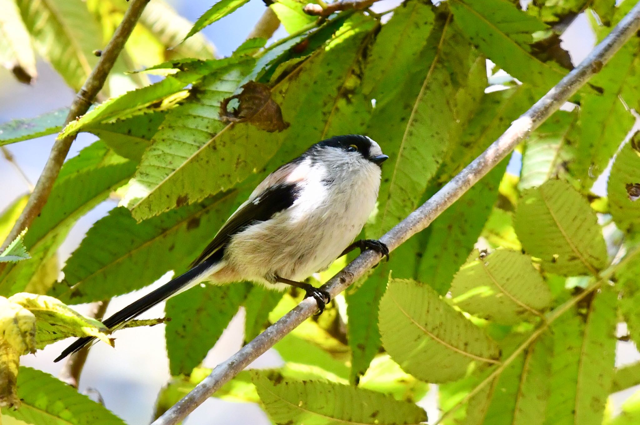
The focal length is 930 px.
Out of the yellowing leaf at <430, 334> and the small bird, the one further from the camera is the small bird.
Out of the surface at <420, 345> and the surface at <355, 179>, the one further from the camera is the surface at <355, 179>.
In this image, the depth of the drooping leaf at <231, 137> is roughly 297 millimetres.
